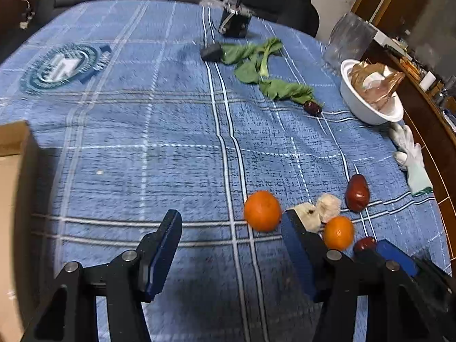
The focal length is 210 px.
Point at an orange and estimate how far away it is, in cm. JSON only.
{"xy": [263, 211], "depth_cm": 15.3}
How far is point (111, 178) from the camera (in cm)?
15.7
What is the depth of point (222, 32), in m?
0.345
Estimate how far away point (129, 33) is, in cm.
29.3
